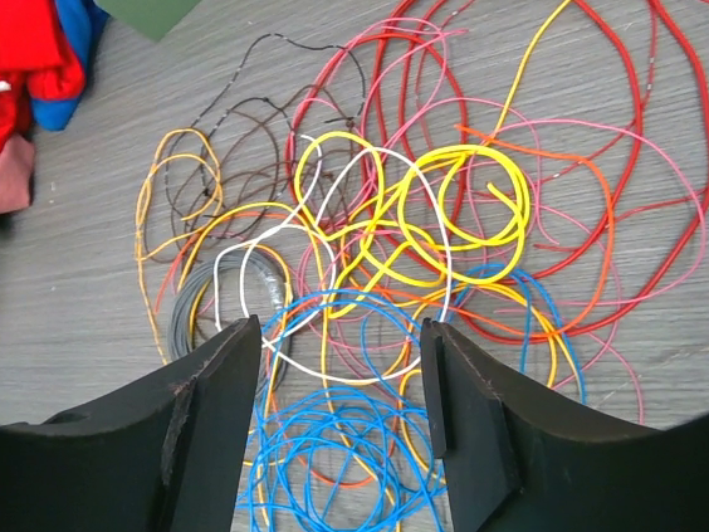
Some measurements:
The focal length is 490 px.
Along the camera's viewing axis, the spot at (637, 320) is 247 millimeters out.
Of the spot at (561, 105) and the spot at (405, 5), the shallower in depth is the spot at (561, 105).
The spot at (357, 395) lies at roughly 301 millimeters from the camera.
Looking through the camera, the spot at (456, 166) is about 284 millimeters away.
